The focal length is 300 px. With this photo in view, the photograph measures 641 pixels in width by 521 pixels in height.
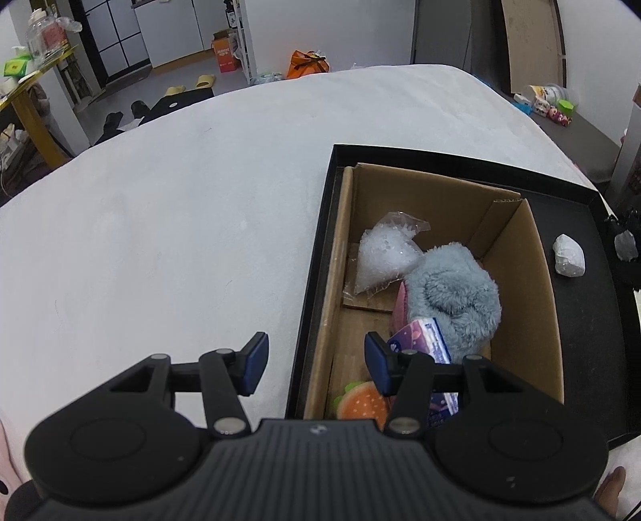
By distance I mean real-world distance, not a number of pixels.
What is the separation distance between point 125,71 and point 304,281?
316.5 cm

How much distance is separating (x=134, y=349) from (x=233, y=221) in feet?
0.57

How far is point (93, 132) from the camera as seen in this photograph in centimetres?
147.5

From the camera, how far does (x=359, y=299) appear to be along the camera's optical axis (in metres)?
0.24

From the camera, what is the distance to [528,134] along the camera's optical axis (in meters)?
0.39

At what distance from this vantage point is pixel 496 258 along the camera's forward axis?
0.749ft

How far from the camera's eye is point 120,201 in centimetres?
36.5

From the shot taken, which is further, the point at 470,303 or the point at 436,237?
the point at 436,237

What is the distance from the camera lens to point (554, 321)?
14.0 cm

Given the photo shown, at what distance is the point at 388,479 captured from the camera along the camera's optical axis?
4.3 centimetres

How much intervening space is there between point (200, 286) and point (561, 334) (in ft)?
1.22

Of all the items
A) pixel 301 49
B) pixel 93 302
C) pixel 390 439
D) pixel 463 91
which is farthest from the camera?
pixel 301 49

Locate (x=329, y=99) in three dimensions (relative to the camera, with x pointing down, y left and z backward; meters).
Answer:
(-0.292, -0.024, -0.461)

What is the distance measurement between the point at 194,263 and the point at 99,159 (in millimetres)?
391

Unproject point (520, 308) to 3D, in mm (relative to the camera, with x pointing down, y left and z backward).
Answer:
(30, -151, -181)

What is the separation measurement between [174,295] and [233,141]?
256 mm

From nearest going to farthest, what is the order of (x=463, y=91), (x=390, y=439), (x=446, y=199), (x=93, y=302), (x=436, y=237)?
1. (x=390, y=439)
2. (x=446, y=199)
3. (x=436, y=237)
4. (x=93, y=302)
5. (x=463, y=91)

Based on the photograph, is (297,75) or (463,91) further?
(297,75)

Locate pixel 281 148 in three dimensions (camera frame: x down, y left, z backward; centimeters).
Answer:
(-16.5, 4.9, -39.0)

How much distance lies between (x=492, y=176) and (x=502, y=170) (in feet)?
0.06

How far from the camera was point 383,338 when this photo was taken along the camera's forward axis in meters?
0.23

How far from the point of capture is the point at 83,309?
0.898 ft

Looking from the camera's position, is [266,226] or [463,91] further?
[463,91]
